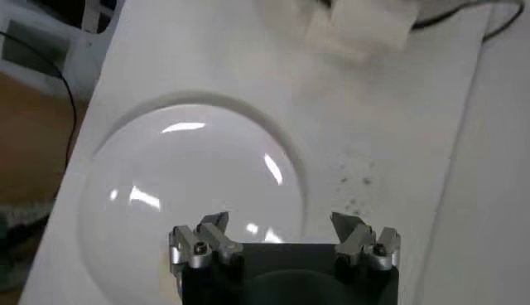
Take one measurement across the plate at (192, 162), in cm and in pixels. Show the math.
Physical span: about 31.9 cm
Edges: (80, 247), (282, 146)
Apparent span = sqrt((282 - 80)^2 + (247 - 146)^2) = 226 px
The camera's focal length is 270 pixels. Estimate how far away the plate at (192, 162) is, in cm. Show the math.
Distance = focal length * physical span / apparent span = 270 * 31.9 / 226 = 38.1 cm
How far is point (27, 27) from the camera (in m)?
0.808
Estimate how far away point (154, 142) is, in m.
0.391
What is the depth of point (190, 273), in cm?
13.5
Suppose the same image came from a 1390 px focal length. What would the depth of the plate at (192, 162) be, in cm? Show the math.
Distance = focal length * physical span / apparent span = 1390 * 31.9 / 226 = 196.2 cm
